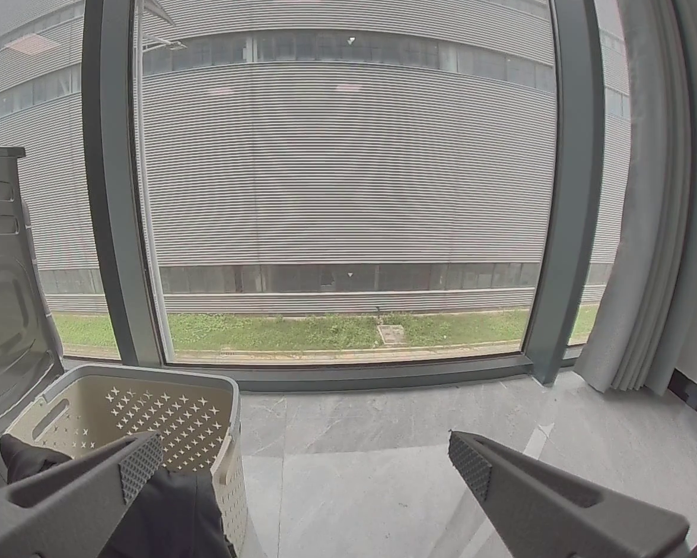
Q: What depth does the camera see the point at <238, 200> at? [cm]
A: Maybe 84.9 cm.
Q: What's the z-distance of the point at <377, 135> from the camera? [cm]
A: Its depth is about 85.7 cm.
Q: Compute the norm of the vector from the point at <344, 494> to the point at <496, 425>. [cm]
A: The distance is about 52.6 cm.
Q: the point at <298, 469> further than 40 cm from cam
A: yes
